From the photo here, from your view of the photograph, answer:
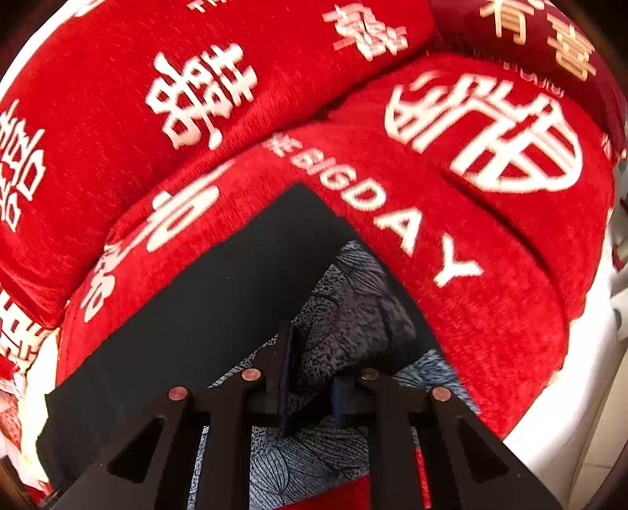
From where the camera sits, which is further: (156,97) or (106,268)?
(106,268)

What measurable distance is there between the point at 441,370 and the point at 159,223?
345 millimetres

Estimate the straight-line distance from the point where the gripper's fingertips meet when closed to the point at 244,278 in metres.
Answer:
0.071

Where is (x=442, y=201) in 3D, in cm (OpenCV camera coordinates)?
(10.8, -5.3, 16.8)

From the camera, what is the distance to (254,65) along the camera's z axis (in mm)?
289

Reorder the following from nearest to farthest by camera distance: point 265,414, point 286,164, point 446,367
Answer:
point 265,414
point 446,367
point 286,164

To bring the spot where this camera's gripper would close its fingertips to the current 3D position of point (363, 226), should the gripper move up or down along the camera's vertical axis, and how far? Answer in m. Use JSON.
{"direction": "up", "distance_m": 0.065}

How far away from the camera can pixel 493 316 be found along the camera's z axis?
0.380ft

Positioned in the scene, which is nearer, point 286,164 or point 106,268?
point 286,164

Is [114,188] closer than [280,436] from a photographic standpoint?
No

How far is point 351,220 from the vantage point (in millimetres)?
172

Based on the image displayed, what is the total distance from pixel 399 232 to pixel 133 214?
0.397 m

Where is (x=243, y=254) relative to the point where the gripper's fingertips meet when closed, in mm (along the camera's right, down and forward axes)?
(-52, -47, 56)

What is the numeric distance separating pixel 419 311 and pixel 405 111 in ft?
0.915

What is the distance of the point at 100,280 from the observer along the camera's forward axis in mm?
291

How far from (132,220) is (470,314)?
451mm

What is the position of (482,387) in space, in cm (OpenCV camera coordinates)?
(10.3, 7.1, 10.2)

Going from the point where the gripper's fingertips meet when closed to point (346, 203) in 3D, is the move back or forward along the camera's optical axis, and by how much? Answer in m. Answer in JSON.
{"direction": "forward", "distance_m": 0.054}

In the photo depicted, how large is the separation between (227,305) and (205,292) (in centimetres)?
2.8

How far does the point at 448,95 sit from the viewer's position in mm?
226

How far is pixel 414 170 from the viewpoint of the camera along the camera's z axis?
196 millimetres

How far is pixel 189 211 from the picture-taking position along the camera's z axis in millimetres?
262

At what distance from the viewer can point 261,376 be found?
3.08 inches

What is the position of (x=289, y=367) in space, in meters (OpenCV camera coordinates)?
(-0.008, 0.039, 0.088)

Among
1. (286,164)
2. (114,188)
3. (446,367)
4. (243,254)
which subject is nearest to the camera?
(446,367)

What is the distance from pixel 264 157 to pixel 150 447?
0.962 feet

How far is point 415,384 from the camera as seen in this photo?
10.3 cm
